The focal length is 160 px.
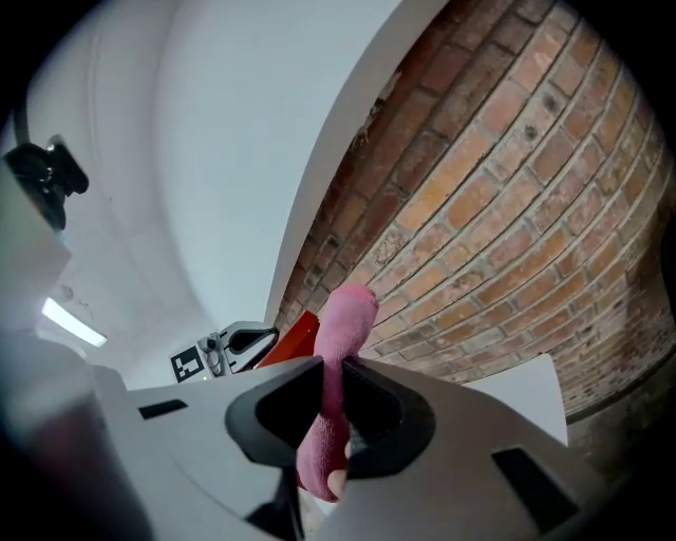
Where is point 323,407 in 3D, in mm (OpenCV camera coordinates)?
(-8, 88, 93)

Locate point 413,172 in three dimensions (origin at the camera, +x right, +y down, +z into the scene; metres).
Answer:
(0.146, -0.200, 0.246)

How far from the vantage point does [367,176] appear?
294mm

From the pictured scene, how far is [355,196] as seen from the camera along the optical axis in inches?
12.91

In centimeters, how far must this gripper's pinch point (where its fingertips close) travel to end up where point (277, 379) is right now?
4.5

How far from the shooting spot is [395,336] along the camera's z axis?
0.473 meters

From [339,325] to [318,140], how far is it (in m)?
0.239

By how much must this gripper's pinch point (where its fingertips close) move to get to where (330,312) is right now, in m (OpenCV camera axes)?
(0.004, -0.030, 0.007)

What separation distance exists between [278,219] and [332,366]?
11.00 inches

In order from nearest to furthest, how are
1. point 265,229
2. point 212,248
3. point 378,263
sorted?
point 265,229 < point 378,263 < point 212,248

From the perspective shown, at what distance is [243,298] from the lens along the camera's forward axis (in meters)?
0.639

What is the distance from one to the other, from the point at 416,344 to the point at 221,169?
0.740m

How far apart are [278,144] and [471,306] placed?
1.655ft

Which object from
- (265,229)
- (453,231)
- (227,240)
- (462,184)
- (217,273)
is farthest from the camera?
(217,273)

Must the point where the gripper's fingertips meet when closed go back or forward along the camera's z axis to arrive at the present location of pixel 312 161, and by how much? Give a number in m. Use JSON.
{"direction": "forward", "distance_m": 0.098}

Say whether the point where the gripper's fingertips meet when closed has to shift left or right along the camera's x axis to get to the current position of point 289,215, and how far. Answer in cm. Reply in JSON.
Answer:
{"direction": "left", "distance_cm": 7.4}

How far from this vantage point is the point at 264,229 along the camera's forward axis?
0.325 metres

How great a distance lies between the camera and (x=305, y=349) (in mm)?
198

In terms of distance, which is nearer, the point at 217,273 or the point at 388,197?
the point at 388,197

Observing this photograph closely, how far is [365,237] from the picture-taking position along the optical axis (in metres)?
0.366

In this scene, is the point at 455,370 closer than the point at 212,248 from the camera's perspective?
Yes

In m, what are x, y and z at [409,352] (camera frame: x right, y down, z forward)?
(0.246, 0.238, 0.472)

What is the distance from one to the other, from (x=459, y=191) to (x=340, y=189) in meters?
0.245

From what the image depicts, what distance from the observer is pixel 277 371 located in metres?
0.077

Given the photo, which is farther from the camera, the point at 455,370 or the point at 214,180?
the point at 455,370

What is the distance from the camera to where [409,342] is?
17.84 inches

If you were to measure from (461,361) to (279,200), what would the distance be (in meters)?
0.632
